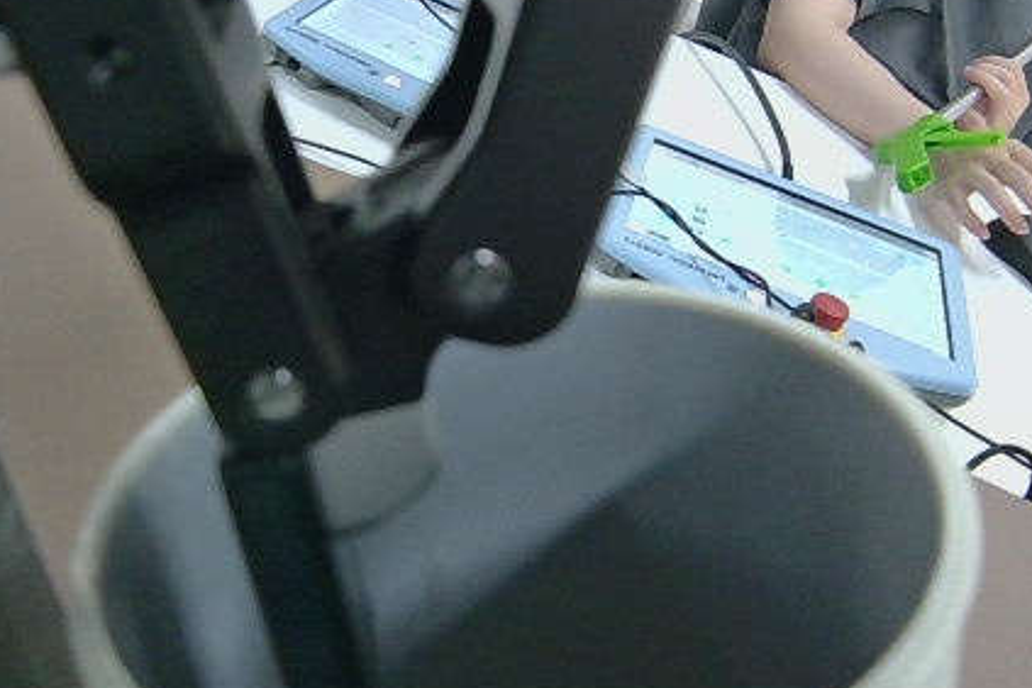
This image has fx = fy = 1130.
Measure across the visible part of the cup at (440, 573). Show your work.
Real size ≈ 8.6 cm
Opposite edges: (71, 573), (977, 573)
Size in the image = 977 - 71 = 906 px
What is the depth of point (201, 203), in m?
0.091
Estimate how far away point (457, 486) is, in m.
0.148
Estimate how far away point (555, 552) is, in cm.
15.1
